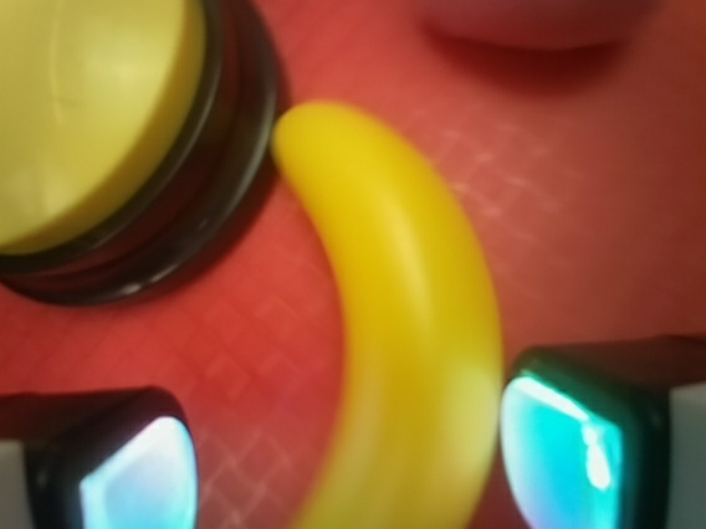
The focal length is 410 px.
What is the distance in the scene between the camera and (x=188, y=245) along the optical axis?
0.087 m

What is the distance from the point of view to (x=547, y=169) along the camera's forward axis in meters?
0.091

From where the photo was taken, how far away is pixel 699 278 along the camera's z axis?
0.085 meters

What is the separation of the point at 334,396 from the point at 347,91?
0.234 feet

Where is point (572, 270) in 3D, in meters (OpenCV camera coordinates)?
(0.048, 0.001, 0.088)

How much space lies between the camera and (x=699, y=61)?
90mm

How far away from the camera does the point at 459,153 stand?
0.308 feet

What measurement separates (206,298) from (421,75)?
0.073m

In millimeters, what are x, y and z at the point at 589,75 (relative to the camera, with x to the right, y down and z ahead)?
(56, -44, 93)

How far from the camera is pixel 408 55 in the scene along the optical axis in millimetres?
98

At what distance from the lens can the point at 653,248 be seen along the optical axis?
8.7cm

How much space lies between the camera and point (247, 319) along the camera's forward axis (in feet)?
0.305

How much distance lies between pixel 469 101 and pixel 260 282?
2.53 inches
